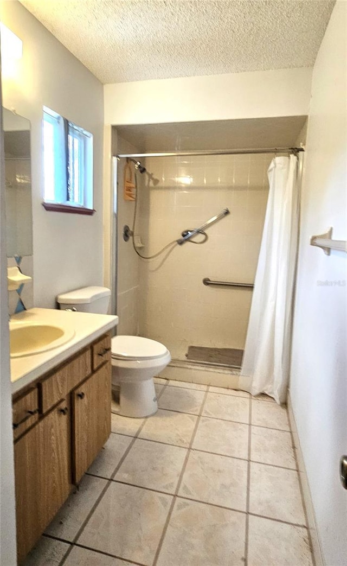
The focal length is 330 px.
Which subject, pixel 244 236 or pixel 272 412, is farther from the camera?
pixel 244 236

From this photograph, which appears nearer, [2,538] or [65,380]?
[2,538]

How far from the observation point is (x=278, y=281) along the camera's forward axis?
229cm

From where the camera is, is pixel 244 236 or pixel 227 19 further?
pixel 244 236

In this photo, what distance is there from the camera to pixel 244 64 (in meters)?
2.03

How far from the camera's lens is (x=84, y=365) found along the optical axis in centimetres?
142

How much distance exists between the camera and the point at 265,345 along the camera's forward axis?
7.83ft

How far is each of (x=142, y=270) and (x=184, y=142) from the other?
1274mm

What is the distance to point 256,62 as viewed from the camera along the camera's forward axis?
6.56ft

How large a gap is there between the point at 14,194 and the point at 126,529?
156cm

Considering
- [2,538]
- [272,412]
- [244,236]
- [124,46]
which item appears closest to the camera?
[2,538]

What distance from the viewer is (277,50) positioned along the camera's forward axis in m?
1.86

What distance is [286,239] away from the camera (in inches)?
88.8

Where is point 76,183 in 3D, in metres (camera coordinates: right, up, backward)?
(-0.65, 0.67, -2.20)

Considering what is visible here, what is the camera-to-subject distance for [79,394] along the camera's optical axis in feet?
4.52

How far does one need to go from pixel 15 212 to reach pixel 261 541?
1793 mm

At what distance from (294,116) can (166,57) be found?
880mm

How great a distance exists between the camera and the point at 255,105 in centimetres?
214

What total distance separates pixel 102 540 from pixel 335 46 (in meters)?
2.30

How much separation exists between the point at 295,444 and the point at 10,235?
1.90 meters

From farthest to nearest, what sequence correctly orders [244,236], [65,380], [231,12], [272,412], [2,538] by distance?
[244,236]
[272,412]
[231,12]
[65,380]
[2,538]

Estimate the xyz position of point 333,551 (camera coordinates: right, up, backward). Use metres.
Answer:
(0.51, -0.85, -1.03)

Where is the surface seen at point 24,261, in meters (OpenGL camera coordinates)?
(-0.77, 0.11, -1.68)
